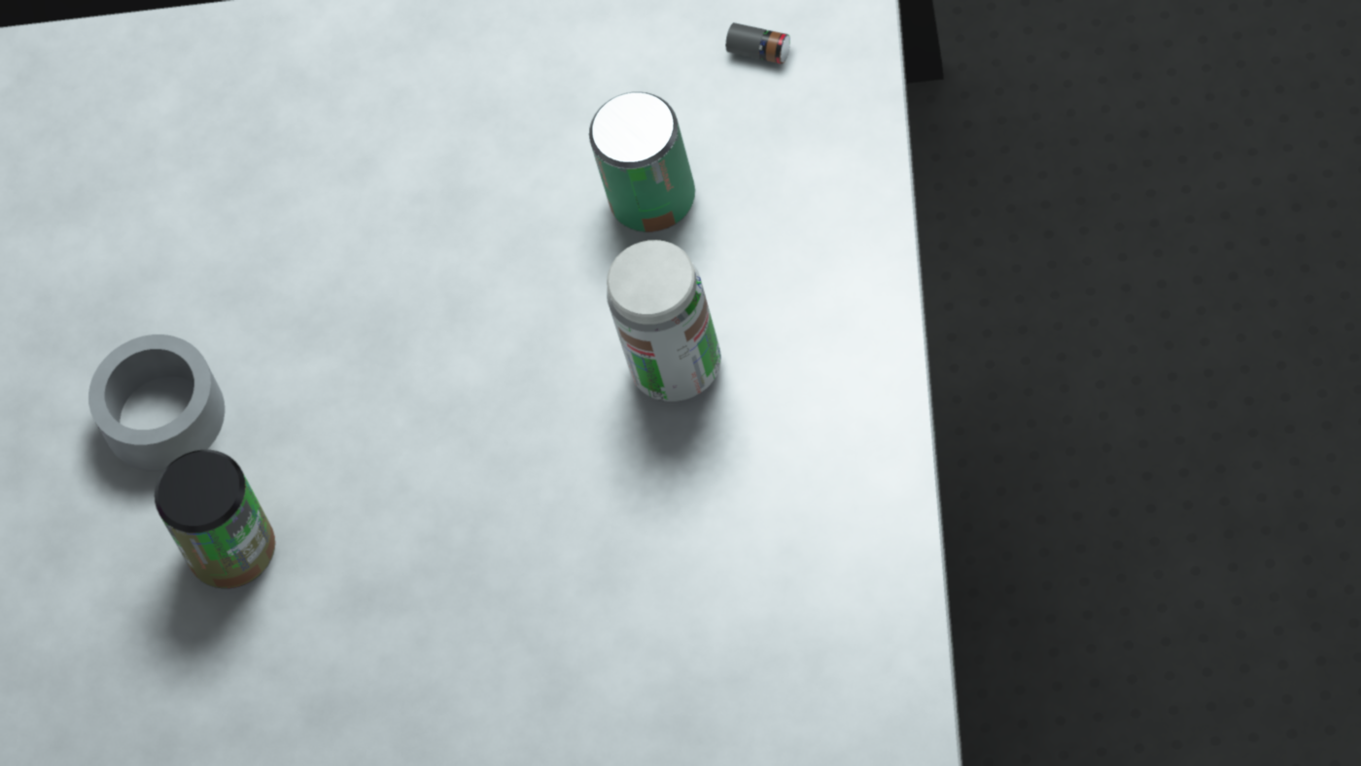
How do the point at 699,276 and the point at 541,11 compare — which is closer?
the point at 699,276

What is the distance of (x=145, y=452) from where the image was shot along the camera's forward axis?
10.399 feet

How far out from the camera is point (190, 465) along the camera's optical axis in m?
3.069

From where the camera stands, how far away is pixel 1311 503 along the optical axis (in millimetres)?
3772

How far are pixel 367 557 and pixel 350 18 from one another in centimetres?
52.9

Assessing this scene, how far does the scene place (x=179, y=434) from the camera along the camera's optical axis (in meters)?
3.158

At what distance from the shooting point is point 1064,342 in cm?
389.6

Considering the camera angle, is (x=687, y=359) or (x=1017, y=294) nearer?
(x=687, y=359)

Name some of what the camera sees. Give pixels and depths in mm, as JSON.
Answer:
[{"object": "battery", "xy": [757, 43], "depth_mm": 3288}, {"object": "can", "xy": [215, 518], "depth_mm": 3043}]

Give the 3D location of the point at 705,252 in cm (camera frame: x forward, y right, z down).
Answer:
(322.5, 2.1, -10.9)

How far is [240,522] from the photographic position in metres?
3.062

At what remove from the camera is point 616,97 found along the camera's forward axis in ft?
10.429

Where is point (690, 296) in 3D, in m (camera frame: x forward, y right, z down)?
(3.049, 0.008, -0.068)

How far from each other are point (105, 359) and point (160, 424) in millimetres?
72

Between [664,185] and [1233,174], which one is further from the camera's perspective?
[1233,174]

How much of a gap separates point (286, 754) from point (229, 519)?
0.629ft

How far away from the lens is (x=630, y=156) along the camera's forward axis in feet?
10.332

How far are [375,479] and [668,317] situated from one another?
0.299 m
